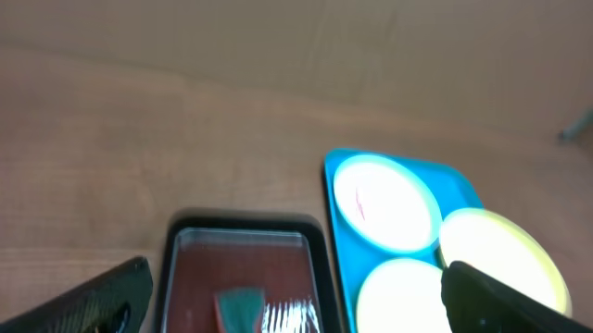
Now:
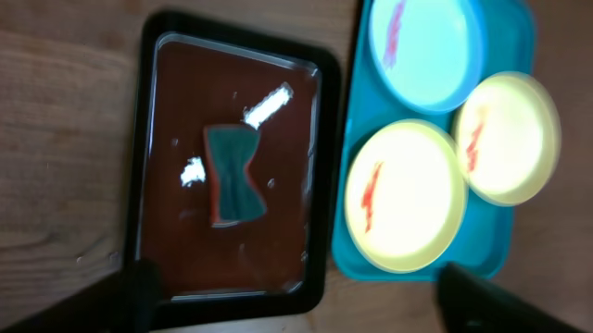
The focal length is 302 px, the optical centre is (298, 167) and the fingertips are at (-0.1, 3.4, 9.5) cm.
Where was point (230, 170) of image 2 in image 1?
[240, 331]
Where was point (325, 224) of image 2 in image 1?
out of view
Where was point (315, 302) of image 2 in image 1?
out of view
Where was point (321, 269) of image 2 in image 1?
out of view
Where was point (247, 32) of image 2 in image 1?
[245, 218]
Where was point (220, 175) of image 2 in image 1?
out of view
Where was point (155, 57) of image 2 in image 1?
[174, 249]
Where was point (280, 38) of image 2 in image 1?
[270, 217]
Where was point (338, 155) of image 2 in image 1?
[342, 305]
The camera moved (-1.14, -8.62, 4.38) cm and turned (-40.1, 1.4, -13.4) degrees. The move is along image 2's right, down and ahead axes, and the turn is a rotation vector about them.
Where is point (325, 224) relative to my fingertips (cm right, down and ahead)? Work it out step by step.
Same point in image 1: out of view, so can't triangulate
Estimated depth ≈ 32.8 cm
Right of the camera = (x - centre x) · depth / focal length = (325 - 298) · 32.8 / 302 = 2.9 cm
Down from the camera = (y - centre y) · depth / focal length = (224 - 167) · 32.8 / 302 = 6.2 cm
Offset = (right, down, depth) - fingertips = (2.9, 6.2, 32.8) - (-0.1, 3.4, 9.5) = (3.0, 2.8, 23.3) cm
Between the fingers? no
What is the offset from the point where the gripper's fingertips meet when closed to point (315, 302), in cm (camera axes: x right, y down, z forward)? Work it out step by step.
Same point in image 1: out of view, so can't triangulate
Estimated depth ≈ 31.1 cm
Right of the camera ≈ 1.8 cm
Down from the camera ≈ 14.1 cm
Offset = (right, down, depth) - fingertips = (1.8, 14.1, 31.1) - (-0.1, 3.4, 9.5) = (1.9, 10.7, 21.6) cm
Between the fingers? no
